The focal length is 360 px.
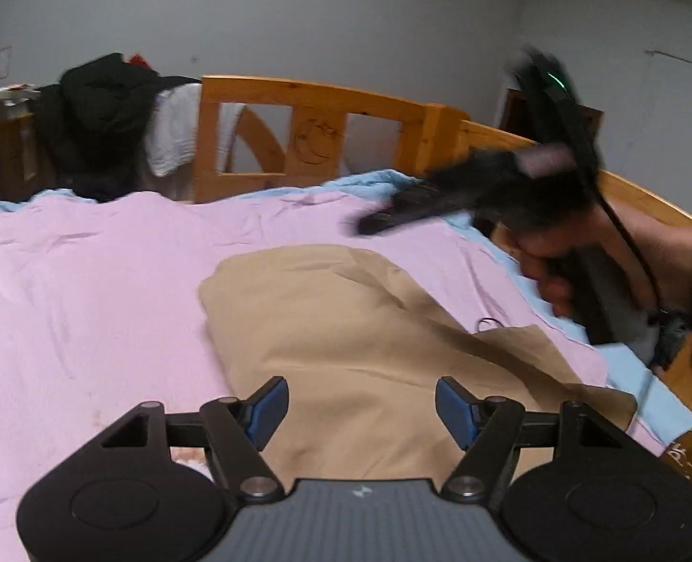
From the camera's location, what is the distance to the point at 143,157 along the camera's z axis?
33.72 inches

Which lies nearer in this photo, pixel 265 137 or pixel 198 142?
pixel 198 142

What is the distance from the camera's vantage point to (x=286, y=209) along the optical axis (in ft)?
2.04

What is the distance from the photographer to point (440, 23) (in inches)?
85.03

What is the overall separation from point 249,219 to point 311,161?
24.1 cm

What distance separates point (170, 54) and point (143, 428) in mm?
2359

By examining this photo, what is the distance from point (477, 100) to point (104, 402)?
321.6 centimetres

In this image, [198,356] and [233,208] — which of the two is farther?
[233,208]

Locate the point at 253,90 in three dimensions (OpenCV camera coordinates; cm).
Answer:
(-18.4, -37.0, 60.3)

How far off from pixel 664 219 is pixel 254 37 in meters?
2.31

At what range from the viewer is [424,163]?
0.80m

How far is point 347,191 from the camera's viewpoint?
2.352 feet

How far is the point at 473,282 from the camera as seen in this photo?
0.50m

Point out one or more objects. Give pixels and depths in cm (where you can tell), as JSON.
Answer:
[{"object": "pink sheet", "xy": [97, 277], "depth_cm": 34.5}, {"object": "tan garment", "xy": [360, 339]}]

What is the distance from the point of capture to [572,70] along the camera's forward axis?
6.316ft

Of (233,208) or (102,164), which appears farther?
(102,164)

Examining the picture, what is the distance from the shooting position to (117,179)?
78.3cm

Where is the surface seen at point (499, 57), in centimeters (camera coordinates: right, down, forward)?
(131.5, -200.2, 246.2)
